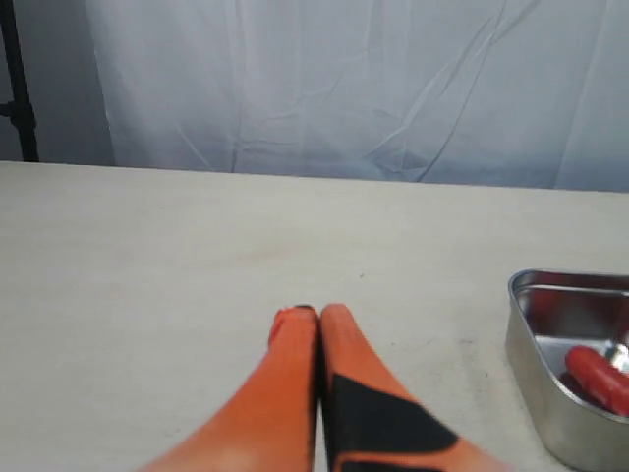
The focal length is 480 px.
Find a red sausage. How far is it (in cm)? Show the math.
Location: (597, 376)
Opposite edges: (590, 393), (612, 365)
Size in the image = sqrt((612 - 590)^2 + (393 - 365)^2) = 36 px
Real size ≈ 2.6 cm
Depth = focal length * real size / size in the image = 480 * 2.6 / 36 = 34.7 cm
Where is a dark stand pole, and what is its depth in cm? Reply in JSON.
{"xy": [18, 110], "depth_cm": 71.0}
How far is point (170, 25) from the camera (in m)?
0.68
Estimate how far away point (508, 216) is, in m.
0.62
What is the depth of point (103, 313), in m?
0.42
